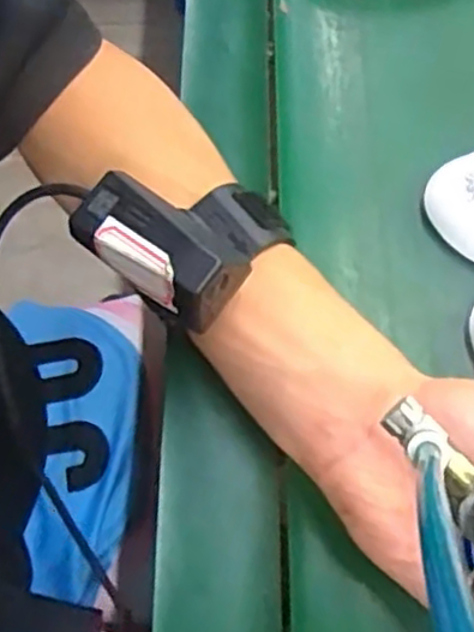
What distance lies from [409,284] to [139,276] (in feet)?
0.779

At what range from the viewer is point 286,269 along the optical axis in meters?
0.323

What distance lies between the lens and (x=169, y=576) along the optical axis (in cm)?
33.3

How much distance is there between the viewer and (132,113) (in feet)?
1.134

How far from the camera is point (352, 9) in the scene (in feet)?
1.522

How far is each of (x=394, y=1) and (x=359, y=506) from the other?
31.7 cm

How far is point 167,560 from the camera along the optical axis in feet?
1.101

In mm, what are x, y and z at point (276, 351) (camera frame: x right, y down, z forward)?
(16, 13, 309)

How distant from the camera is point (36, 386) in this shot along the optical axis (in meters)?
0.529

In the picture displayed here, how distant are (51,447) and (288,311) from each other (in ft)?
0.891

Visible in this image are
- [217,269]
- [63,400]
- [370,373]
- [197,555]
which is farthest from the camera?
[63,400]

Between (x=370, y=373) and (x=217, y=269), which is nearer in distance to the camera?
(x=217, y=269)

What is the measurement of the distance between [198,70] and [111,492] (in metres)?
0.283

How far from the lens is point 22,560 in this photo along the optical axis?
1.582 ft

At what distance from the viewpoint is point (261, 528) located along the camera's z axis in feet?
1.120

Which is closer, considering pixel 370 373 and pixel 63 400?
pixel 370 373

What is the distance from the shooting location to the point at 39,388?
0.529 m

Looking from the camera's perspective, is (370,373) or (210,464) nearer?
(370,373)

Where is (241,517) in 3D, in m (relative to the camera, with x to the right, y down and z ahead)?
(0.002, 0.083, 0.343)

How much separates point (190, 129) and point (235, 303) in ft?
0.306

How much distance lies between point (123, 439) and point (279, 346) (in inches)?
10.26

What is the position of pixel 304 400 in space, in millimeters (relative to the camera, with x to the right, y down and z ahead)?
(26, 31, 303)

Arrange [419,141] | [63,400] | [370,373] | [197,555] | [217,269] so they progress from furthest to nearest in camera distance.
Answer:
[63,400], [419,141], [197,555], [370,373], [217,269]
